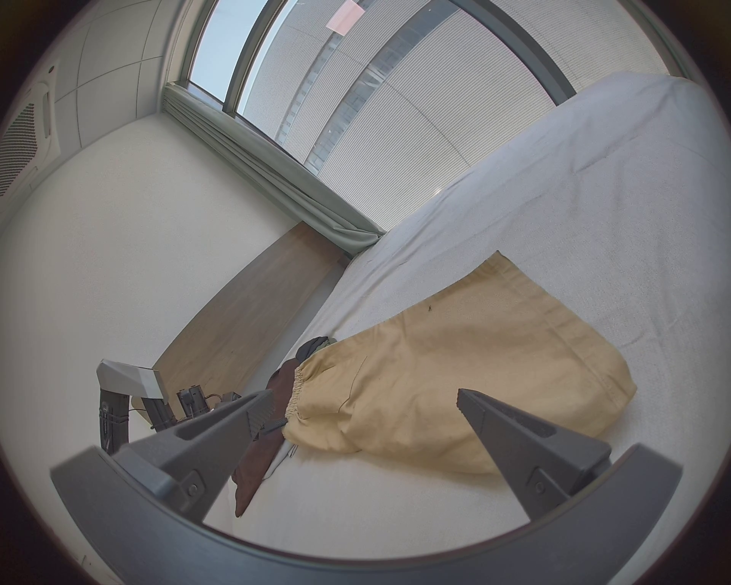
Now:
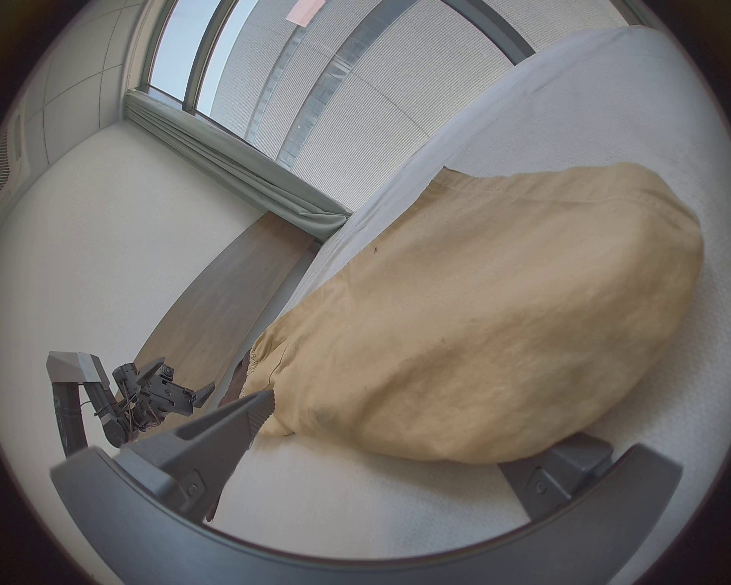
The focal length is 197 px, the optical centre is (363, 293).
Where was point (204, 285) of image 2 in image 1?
[237, 289]
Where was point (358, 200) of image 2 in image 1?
[388, 218]
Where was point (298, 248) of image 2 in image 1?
[328, 261]
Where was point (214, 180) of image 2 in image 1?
[251, 184]
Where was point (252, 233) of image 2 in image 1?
[286, 242]
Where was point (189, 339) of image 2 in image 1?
[219, 340]
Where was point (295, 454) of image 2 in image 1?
[360, 468]
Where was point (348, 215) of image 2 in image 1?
[380, 234]
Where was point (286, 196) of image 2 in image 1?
[322, 210]
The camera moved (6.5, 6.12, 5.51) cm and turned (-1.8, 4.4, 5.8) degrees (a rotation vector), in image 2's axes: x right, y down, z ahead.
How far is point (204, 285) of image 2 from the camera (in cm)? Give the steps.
In image 1: (237, 289)
Lens distortion: too large to triangulate
Depth by eye ≈ 83.1 cm
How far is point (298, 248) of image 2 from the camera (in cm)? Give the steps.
In image 1: (328, 261)
Lens distortion: small
With the camera's turn undone = (328, 261) rotated by (1.8, -4.4, -5.8) degrees = (308, 259)
Shift in y = 259 − 248 = 11 px
Pixels from centre = 259 − 293 = -34 px
Depth = (focal length × move down − pixels from centre × move ahead) / shift = (197 × 6.12 − (-34) × 5.51) / 11 = (1205.64 − (-187.34)) / 11 = 1392.98 / 11 = 126.6 cm
